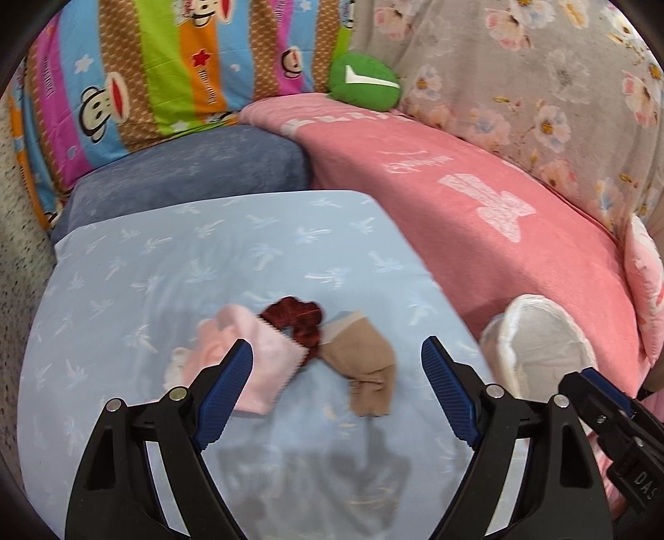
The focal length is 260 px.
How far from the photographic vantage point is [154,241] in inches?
12.98

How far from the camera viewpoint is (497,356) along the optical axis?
25.4cm

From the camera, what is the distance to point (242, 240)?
35.3 centimetres

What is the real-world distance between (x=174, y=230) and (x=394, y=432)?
16.28 inches

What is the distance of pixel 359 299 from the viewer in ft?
1.015

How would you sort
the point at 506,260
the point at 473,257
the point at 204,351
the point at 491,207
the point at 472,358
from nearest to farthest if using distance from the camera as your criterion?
1. the point at 204,351
2. the point at 472,358
3. the point at 506,260
4. the point at 473,257
5. the point at 491,207

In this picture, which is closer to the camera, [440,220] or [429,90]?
[440,220]

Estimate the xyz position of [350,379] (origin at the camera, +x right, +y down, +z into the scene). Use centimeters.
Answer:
(1.3, 10.6, 23.7)

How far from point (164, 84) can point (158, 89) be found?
0.083ft

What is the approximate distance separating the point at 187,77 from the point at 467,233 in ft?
3.035

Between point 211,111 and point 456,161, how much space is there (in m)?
0.853

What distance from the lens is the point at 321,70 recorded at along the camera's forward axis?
89.8 centimetres

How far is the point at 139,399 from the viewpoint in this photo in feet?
0.579

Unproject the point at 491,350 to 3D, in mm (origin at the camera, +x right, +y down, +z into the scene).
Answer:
(201, 102, 280)

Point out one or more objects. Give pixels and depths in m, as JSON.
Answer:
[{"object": "pink sachet", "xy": [265, 357], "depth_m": 0.213}, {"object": "pale blue palm-print pillow", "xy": [257, 257], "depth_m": 0.334}, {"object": "dark red scrunchie", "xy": [297, 318], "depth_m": 0.255}, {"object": "crumpled tan scrap", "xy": [365, 365], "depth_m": 0.228}]

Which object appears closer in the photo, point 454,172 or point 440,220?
point 440,220

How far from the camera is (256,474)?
6.28 inches

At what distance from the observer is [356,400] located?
0.218 metres
